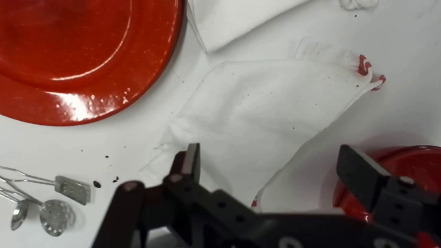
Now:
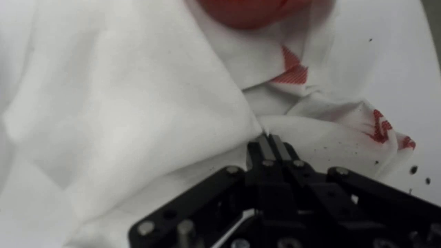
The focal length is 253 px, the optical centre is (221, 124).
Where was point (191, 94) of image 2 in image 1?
out of view
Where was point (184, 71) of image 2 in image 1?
out of view
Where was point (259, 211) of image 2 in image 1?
on the gripper
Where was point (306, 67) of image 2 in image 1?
out of view
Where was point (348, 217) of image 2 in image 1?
on the gripper
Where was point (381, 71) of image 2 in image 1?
out of view
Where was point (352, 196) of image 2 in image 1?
on the gripper
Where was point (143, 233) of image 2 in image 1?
on the gripper
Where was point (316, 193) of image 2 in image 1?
on the gripper
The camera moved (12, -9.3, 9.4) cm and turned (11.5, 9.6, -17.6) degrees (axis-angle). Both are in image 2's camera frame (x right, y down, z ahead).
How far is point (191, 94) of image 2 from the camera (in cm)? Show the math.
In image 1: out of view, so can't triangulate
Depth by eye ≈ 16.4 cm
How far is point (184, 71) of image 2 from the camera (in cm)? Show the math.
In image 1: out of view, so can't triangulate
Depth by eye ≈ 16.3 cm
